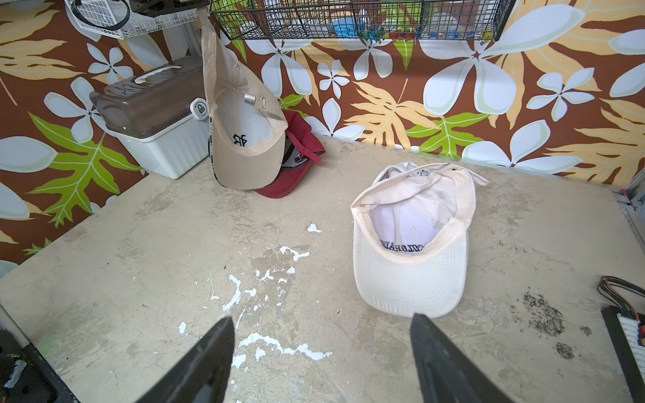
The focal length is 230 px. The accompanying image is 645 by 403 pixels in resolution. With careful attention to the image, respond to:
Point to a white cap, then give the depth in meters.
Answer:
(412,252), 0.397 meters

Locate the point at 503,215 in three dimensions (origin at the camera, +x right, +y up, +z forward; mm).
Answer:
(367, -28, 455)

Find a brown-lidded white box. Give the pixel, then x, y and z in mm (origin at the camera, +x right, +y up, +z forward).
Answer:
(157, 115), at (-412, 200, 567)

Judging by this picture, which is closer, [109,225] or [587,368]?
[587,368]

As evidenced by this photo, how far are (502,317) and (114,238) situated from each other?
0.767 meters

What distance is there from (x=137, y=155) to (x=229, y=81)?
1.346ft

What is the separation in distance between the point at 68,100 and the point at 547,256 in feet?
3.448

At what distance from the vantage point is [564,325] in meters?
0.317

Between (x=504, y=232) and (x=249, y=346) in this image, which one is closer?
(x=249, y=346)

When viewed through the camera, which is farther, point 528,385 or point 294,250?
point 294,250

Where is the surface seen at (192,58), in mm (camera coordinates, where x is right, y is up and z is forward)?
(-408, 422, 715)

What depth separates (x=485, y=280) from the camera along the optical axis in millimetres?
372

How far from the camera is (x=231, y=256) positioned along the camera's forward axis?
0.453 m

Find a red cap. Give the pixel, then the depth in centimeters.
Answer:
(300, 153), 59.9 centimeters

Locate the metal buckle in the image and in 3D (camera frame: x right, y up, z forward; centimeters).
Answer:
(249, 98), at (-14.6, 19.5, 46.3)

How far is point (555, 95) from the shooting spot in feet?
1.507

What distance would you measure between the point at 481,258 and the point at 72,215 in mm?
959

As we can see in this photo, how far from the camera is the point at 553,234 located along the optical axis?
0.416m

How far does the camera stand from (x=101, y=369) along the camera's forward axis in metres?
0.338

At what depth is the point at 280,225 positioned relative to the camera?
495 mm

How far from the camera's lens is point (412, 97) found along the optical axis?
0.581m
